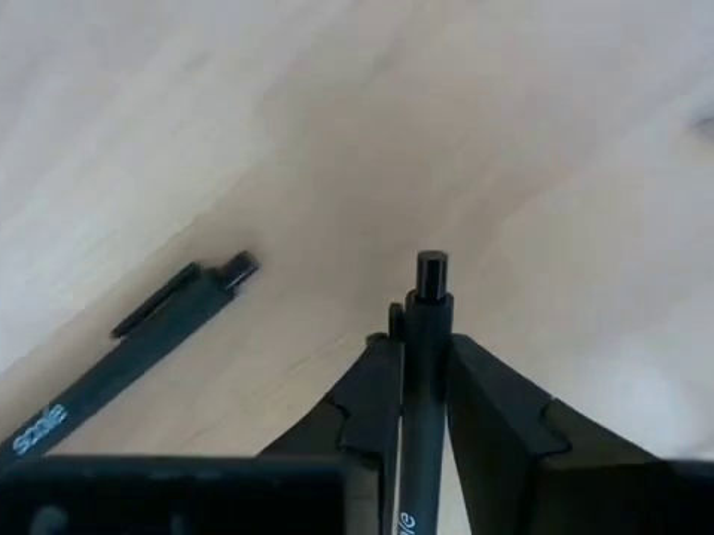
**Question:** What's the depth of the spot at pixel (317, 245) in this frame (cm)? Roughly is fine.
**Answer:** From the lens, the spot at pixel (317, 245) is about 12cm away.

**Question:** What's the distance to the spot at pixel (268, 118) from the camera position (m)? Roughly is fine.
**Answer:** The distance from the camera to the spot at pixel (268, 118) is 0.11m.

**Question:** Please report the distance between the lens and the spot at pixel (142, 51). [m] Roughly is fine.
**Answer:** Relative to the camera, the spot at pixel (142, 51) sits at a depth of 0.11m.

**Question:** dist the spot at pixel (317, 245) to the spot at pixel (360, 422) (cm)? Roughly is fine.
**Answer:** Between the spot at pixel (317, 245) and the spot at pixel (360, 422), the distance is 6cm.

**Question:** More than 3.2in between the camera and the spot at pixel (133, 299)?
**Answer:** Yes

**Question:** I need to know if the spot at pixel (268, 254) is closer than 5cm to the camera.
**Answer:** No

